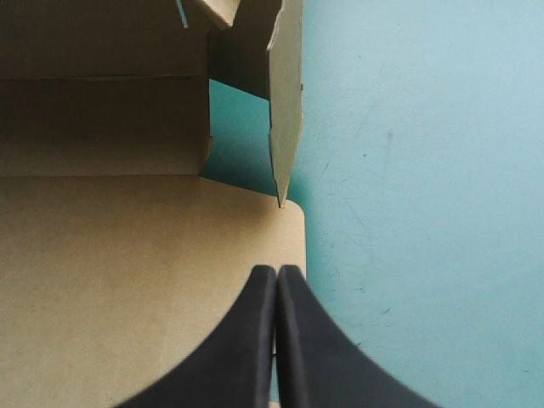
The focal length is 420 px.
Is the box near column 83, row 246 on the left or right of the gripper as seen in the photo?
left
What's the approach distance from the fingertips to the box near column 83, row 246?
19.3 cm
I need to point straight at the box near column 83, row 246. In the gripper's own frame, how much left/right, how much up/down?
left by 15.1 cm, down by 9.2 cm
